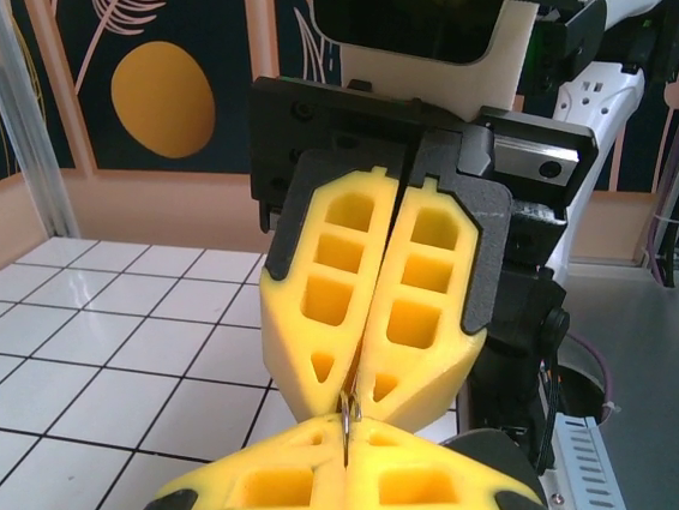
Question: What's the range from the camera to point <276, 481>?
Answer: 2.8 inches.

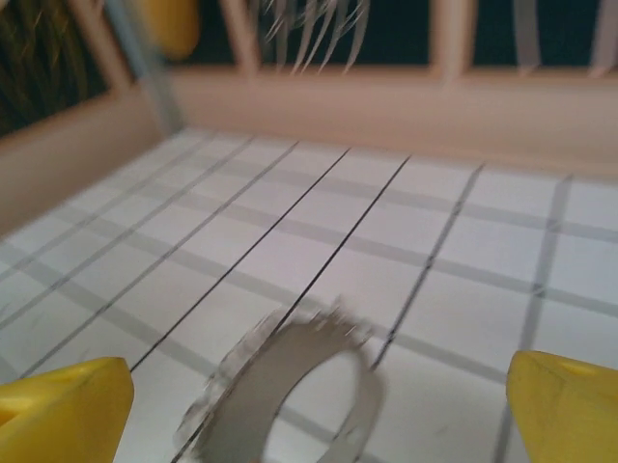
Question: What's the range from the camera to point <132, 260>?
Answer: 19.1 inches.

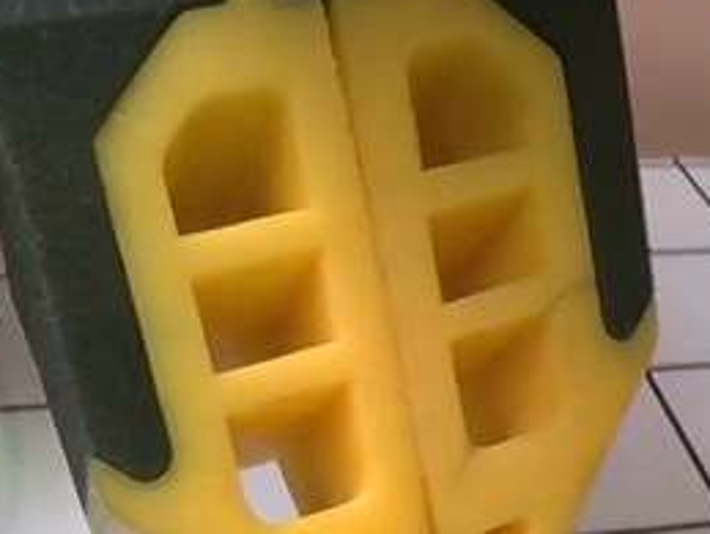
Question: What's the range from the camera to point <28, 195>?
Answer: 3.1 inches.

